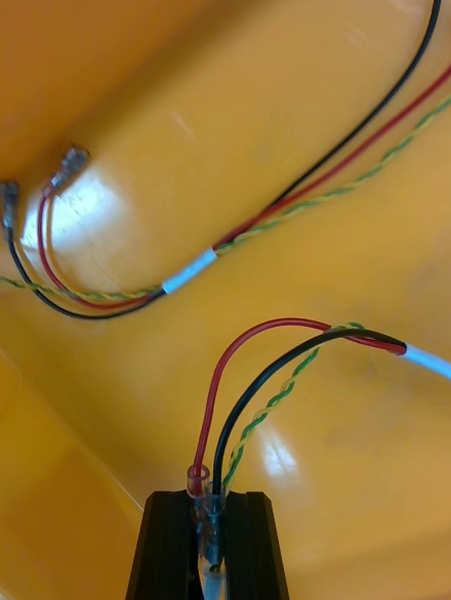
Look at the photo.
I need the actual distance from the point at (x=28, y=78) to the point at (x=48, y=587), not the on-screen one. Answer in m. I get 0.168 meters.
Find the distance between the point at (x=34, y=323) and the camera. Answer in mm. 166 millimeters.
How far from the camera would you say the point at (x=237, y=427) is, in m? It's roughly 0.174 meters from the lens.
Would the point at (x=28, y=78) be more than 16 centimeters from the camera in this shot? no
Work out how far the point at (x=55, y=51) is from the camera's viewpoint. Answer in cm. 9.5 centimeters.
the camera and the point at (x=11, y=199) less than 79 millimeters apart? no
